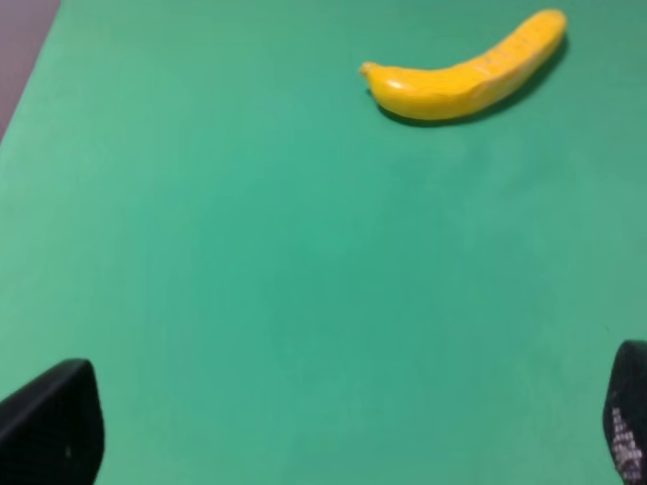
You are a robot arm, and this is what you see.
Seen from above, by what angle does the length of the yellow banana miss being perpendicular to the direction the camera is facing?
23°

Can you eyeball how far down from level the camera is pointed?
58°

